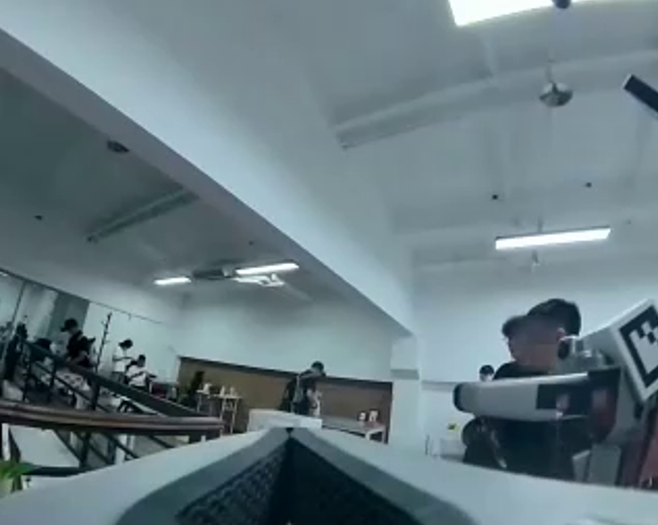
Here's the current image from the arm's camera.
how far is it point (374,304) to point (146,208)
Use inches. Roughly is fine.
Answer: 139 in
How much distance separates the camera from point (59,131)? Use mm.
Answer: 2832 mm
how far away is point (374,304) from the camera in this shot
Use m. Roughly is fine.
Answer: 3.27 m
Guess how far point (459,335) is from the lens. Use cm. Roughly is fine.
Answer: 438 cm
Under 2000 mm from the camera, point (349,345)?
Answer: No
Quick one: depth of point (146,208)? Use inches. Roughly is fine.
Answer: 164 in
